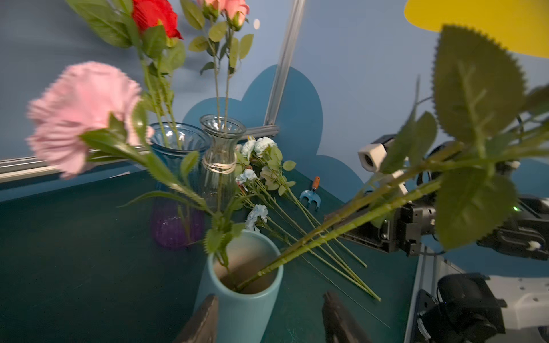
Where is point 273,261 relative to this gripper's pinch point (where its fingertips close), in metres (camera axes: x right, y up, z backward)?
(0.002, -0.018, -0.086)

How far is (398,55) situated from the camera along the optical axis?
0.53m

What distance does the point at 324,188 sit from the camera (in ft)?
2.59

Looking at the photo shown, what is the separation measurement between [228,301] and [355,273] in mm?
410

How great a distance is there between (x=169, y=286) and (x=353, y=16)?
79.0 cm

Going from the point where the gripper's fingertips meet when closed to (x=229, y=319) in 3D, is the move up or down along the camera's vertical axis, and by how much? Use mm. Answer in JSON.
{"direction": "down", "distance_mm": 56}

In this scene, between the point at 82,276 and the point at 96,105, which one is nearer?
the point at 96,105

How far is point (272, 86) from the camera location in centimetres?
75.5

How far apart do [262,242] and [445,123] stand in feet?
0.53

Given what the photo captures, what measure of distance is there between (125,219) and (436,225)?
1.657 ft

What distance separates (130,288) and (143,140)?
0.979ft

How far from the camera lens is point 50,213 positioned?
0.37m

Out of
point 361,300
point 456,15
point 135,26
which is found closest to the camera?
point 135,26

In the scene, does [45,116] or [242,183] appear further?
[242,183]

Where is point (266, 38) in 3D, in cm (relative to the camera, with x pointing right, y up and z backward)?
(-1.5, 44.3, -62.3)

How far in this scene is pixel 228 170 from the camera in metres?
0.43

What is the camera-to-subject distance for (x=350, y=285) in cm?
43.3

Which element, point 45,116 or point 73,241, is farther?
point 73,241

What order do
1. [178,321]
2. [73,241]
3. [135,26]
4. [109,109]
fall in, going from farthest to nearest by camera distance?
[73,241] → [178,321] → [135,26] → [109,109]

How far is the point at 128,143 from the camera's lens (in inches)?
4.97

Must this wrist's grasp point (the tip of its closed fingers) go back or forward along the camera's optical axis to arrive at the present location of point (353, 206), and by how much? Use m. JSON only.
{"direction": "forward", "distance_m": 0.030}

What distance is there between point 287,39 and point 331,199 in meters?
0.55

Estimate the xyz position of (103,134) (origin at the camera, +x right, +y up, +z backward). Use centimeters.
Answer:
(-10.0, 2.8, -11.5)

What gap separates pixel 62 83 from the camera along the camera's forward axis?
99 millimetres

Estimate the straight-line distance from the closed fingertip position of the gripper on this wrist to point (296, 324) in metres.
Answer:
0.31

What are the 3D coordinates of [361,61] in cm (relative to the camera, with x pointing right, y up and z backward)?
(27.8, 35.2, -58.6)

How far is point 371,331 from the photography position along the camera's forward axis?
1.215ft
